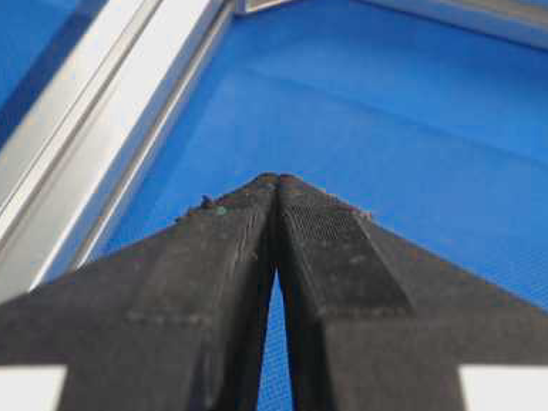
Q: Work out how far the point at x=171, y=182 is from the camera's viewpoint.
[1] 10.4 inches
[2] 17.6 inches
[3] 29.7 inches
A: [1]
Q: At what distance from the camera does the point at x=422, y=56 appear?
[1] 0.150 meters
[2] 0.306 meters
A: [2]
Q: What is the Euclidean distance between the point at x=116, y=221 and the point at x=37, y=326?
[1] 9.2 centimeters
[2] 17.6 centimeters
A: [2]
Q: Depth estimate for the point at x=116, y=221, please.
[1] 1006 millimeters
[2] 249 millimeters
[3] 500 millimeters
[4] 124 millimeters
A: [2]
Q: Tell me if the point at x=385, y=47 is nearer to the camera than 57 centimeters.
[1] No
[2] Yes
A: [2]
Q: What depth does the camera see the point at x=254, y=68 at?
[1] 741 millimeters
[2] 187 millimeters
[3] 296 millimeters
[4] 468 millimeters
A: [3]
